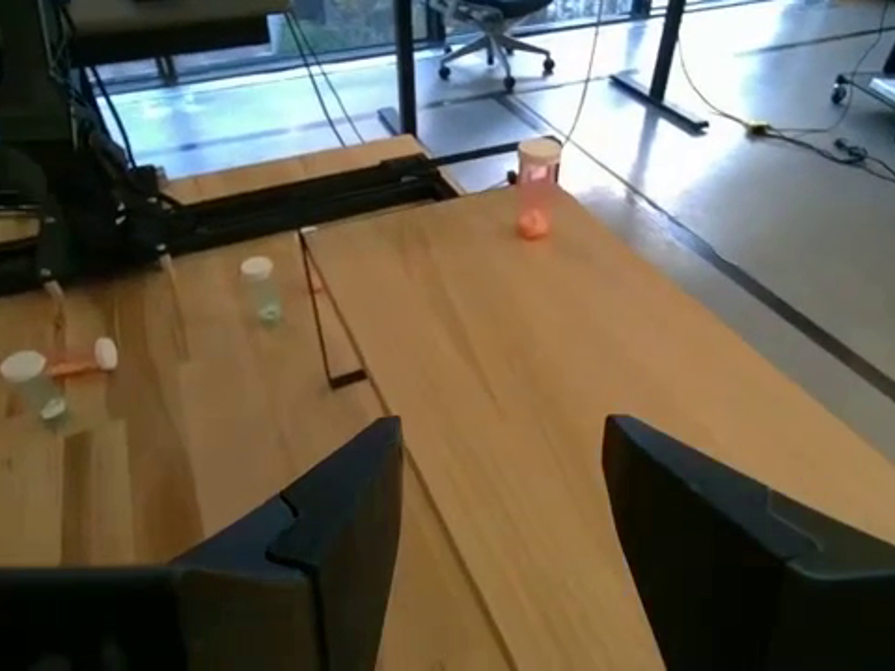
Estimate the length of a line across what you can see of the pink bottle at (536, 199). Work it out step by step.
Real span ~ 6.5 cm
Endpoints: (534, 239), (540, 139)
Apparent span = sqrt((540 - 534)**2 + (239 - 139)**2) = 100 px
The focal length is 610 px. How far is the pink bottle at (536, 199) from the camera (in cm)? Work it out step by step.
Distance = focal length * real span / apparent span = 610 * 6.5 / 100 = 39.6 cm
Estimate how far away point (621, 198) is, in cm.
238.1
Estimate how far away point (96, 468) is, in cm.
44.2
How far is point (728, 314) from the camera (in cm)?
185.9
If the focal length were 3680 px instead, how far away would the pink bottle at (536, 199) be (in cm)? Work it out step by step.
Distance = focal length * real span / apparent span = 3680 * 6.5 / 100 = 239.2 cm
